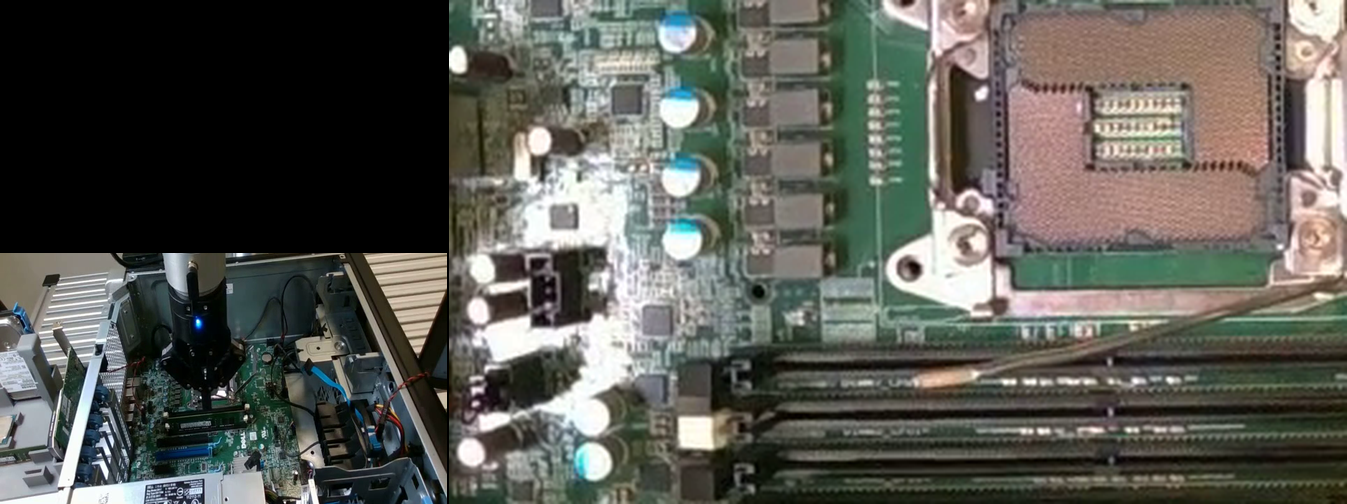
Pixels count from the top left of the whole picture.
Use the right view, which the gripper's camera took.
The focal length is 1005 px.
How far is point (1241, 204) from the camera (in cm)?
20.3
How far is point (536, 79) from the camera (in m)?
0.209
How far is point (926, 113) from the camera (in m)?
0.206
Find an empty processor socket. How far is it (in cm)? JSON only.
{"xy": [1142, 123], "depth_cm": 20.4}
